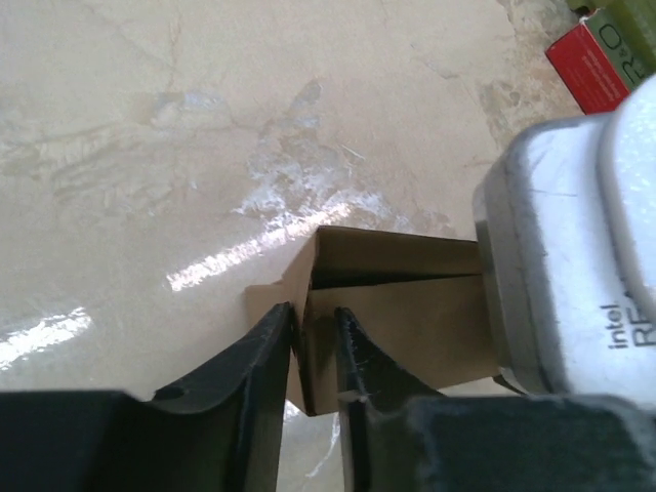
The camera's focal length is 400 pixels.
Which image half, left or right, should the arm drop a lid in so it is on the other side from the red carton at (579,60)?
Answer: Left.
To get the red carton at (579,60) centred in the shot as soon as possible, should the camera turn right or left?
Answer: Right.
